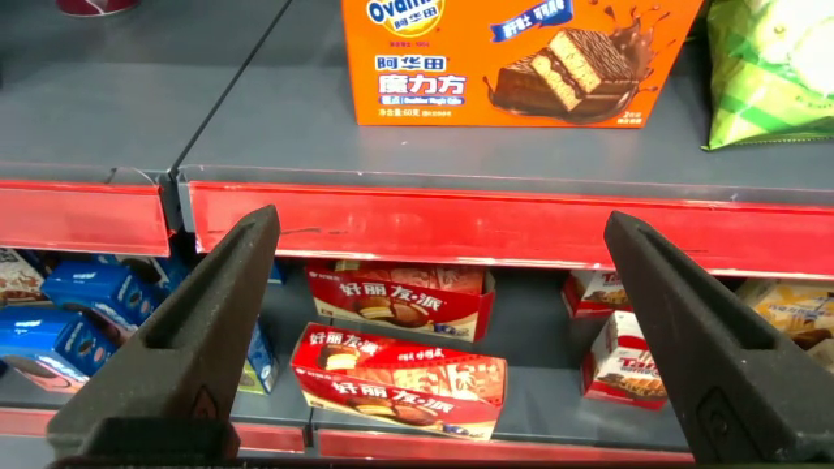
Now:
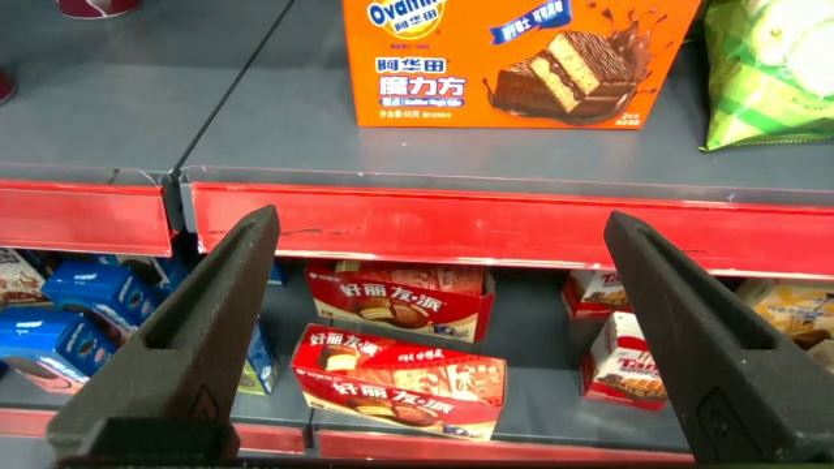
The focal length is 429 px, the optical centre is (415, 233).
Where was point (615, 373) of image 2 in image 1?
[616, 372]
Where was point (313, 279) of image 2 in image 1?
[313, 278]
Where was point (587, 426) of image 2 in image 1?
[587, 426]
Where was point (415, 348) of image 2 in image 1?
[414, 347]
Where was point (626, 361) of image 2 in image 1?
[626, 360]
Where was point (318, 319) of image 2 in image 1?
[318, 318]
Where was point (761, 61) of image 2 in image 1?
[764, 59]
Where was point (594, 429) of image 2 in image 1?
[595, 428]
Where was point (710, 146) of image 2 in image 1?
[713, 145]
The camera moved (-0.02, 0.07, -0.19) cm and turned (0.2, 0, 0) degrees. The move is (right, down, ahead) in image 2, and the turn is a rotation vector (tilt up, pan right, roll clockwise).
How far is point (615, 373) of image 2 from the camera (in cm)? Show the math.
Same point in image 1: (616, 372)
Lens distortion: small
With the camera's turn undone = (616, 372) rotated by (-0.2, 0, 0) degrees = (616, 374)
Shift in x = 616 - 615 = 1 px, too small to triangulate
Depth by eye ≈ 52.1 cm
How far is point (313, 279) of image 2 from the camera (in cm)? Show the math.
Same point in image 1: (313, 278)
Lens distortion: small
With the camera's turn undone = (313, 278) rotated by (-0.2, 0, 0) degrees = (313, 280)
Shift in y = 280 - 279 = 1 px, too small to triangulate
Depth by eye ≈ 60.2 cm
